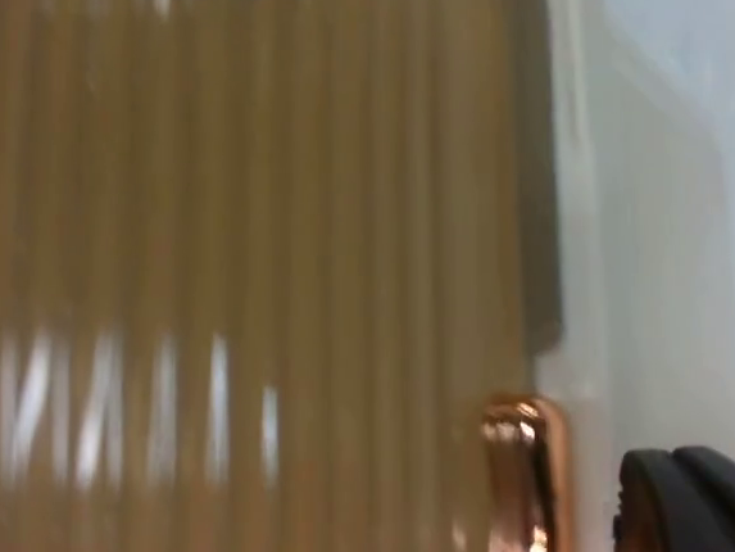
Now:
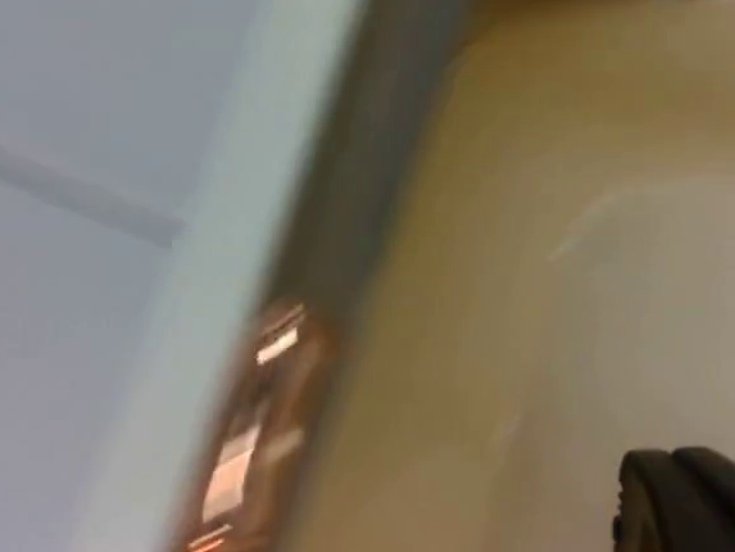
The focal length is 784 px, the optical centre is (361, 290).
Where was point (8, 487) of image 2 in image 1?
out of view
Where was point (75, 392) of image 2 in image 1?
out of view
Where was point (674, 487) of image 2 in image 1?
on the gripper
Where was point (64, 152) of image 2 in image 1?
out of view
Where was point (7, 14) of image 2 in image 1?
out of view
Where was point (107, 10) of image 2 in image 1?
out of view
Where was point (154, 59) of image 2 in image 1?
out of view
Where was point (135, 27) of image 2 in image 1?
out of view
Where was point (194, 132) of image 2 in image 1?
out of view
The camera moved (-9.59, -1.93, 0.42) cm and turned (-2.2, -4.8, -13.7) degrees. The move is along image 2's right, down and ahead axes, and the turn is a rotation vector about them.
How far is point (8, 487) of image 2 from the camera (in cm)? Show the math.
Match in image 1: out of view, so can't triangulate
Depth ≈ 41.3 cm
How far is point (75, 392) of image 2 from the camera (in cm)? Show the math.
Match in image 1: out of view, so can't triangulate
Depth ≈ 41.4 cm
